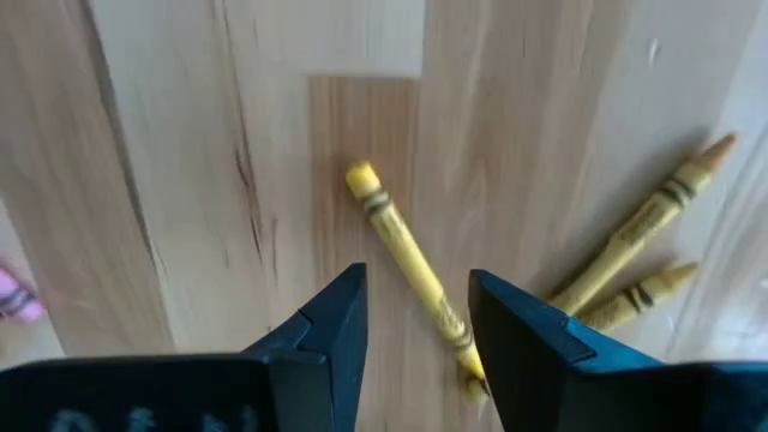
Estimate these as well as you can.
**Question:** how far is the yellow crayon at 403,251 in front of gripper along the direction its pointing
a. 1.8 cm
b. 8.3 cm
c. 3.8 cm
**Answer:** a

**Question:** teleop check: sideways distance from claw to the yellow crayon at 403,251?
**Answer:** 0.7 cm left

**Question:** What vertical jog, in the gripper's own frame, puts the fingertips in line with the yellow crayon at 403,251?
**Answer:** 0.1 cm up

